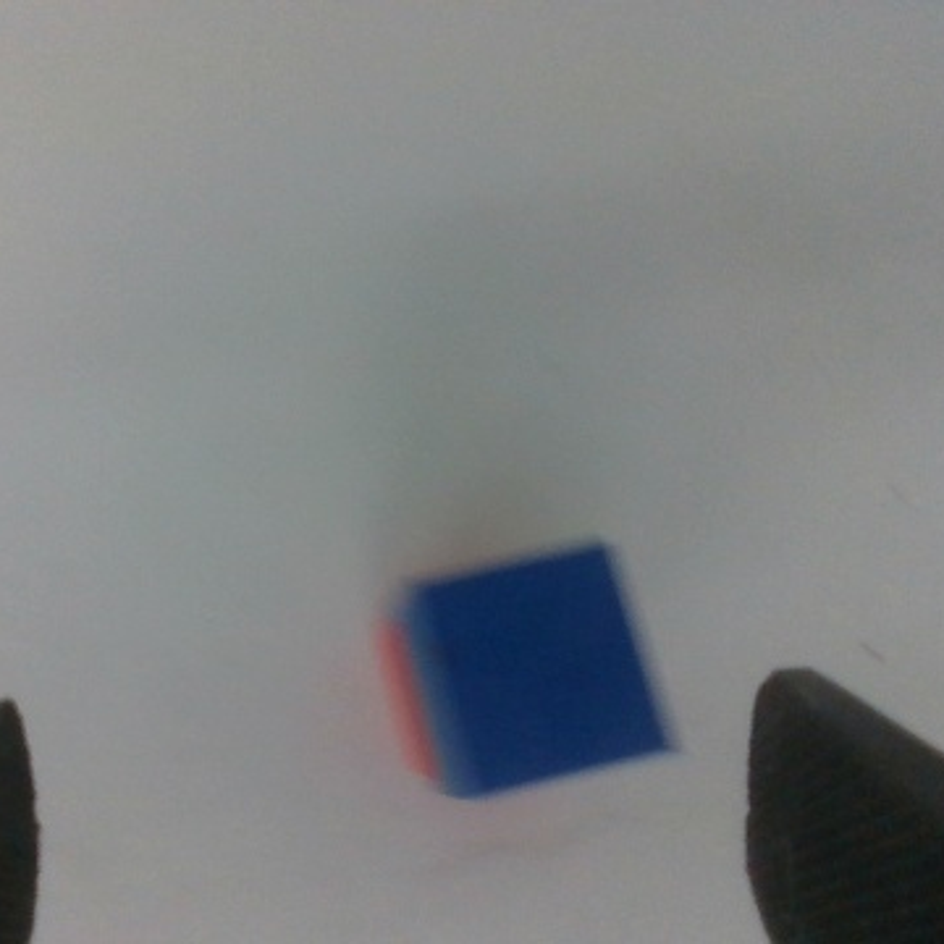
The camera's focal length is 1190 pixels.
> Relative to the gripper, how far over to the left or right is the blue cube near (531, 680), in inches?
It comes to 1.3 in to the right.
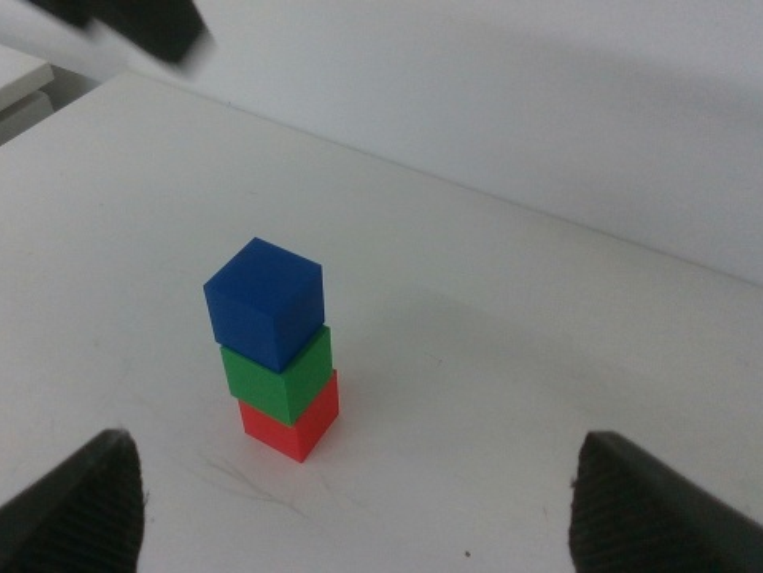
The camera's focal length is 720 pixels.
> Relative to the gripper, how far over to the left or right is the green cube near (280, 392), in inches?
It comes to 1.3 in to the left.
